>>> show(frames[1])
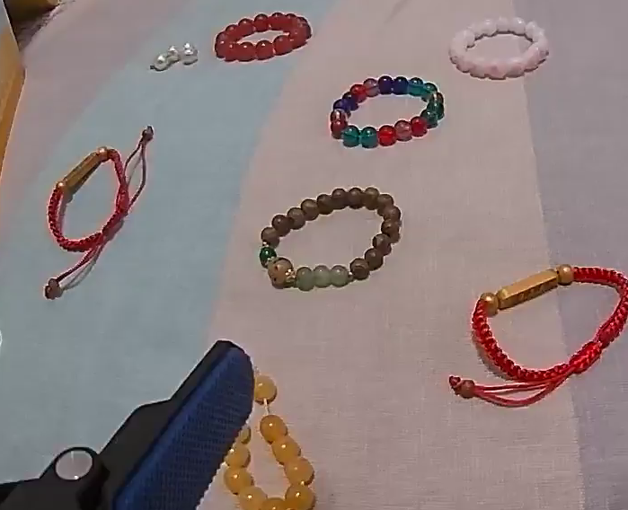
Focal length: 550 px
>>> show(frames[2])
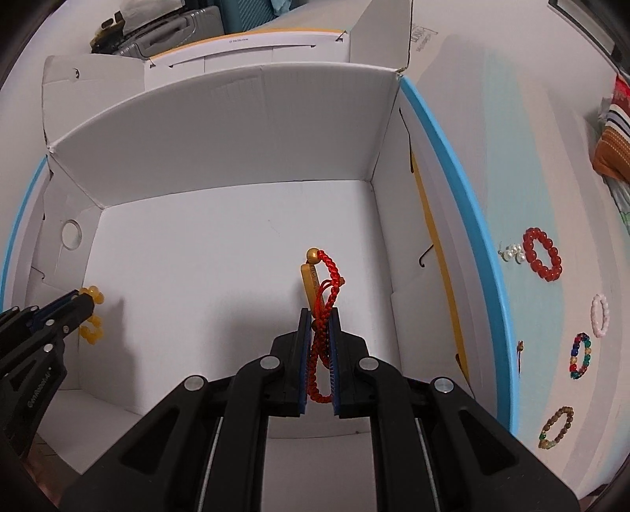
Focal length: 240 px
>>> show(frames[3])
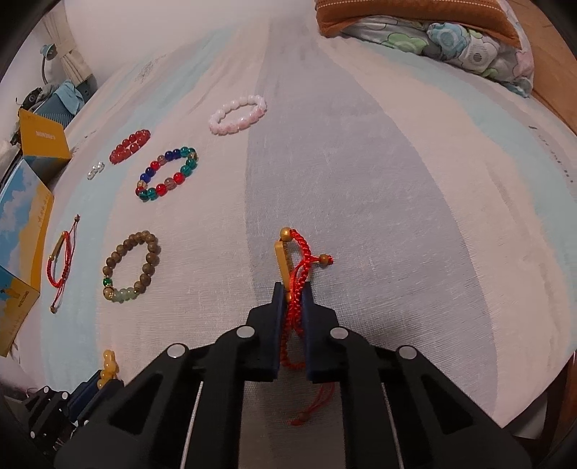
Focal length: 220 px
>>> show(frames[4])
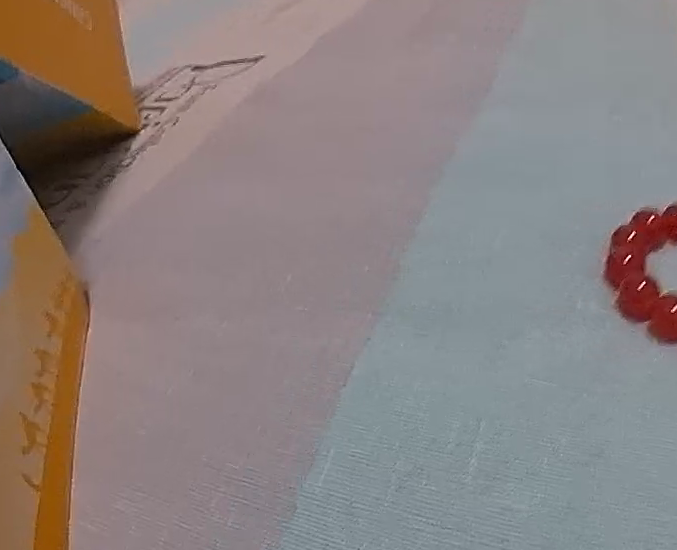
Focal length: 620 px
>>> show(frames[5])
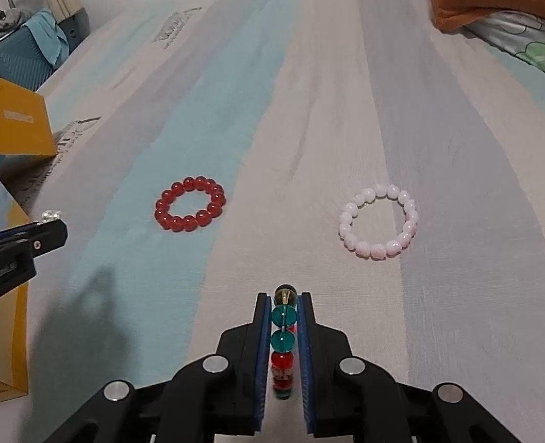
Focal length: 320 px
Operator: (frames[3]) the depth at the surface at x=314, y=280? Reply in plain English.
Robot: Maybe 12.4 centimeters.
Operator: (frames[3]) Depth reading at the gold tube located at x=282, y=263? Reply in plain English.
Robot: About 12.2 centimeters.
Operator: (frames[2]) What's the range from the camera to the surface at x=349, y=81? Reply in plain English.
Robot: It's 13.0 centimeters away.
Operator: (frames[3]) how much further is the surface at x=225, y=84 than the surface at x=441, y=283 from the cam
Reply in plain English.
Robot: Around 19.8 centimeters, I think.
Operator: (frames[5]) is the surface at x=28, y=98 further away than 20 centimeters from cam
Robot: yes
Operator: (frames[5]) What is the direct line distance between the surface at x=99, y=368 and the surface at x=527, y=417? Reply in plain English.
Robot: I'd say 32.1 centimeters.
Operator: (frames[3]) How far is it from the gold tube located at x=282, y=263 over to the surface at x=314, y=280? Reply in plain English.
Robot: Approximately 2.1 centimeters.
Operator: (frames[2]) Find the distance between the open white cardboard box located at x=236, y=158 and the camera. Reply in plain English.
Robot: That's 18.8 centimeters.
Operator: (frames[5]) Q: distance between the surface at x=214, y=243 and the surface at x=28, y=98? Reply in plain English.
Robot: About 42.3 centimeters.
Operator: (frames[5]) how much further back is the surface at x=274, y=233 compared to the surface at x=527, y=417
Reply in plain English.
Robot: Looks like 13.7 centimeters.
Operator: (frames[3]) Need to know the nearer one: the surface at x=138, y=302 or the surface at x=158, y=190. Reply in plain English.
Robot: It's the surface at x=138, y=302.
